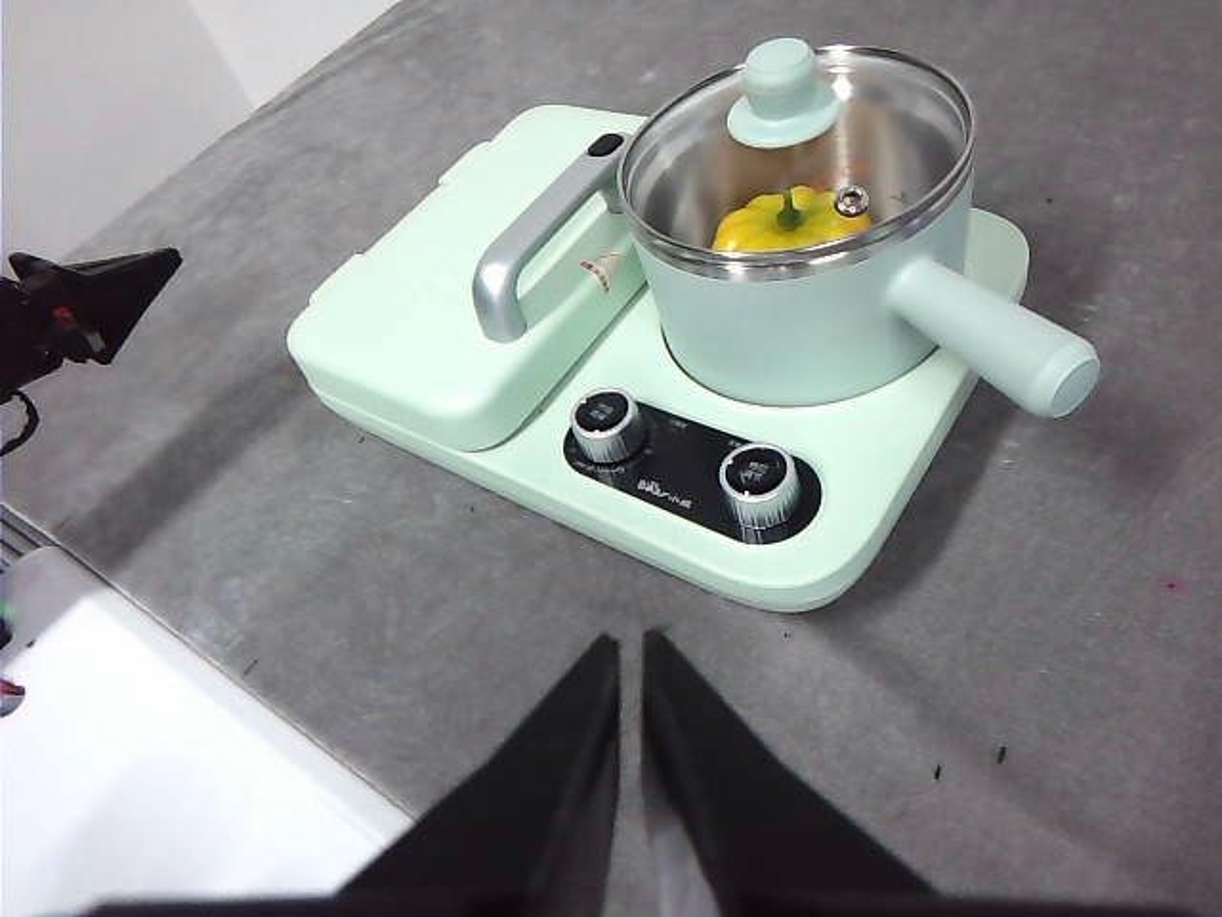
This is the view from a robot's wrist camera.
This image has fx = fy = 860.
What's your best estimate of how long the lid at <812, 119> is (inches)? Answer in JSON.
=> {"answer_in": 6.0}
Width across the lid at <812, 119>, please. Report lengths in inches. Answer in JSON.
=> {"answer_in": 3.8}
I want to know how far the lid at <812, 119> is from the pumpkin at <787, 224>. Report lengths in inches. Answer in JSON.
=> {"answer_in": 2.0}
